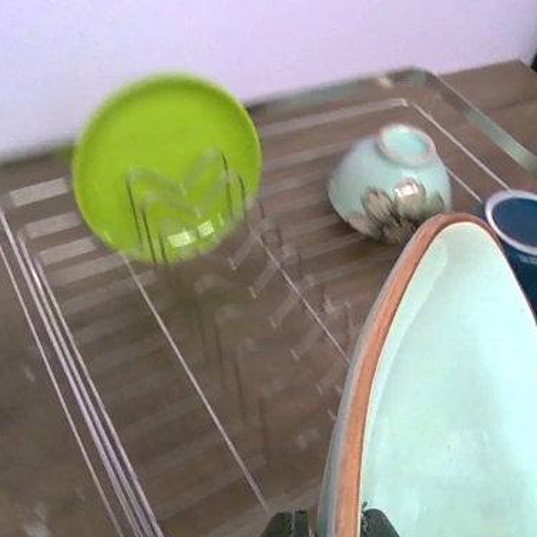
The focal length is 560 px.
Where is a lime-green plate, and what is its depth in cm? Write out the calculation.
Location: (164, 130)
Edges: (120, 251), (213, 84)
Size in the image = √((213 − 120)² + (251 − 84)²) = 191 px
Real size ≈ 14.8 cm
Distance = focal length × real size / size in the image = 560 × 14.8 / 191 = 43.4 cm
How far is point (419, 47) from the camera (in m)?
0.698
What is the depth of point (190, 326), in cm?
45.4
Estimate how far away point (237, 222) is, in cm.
53.0
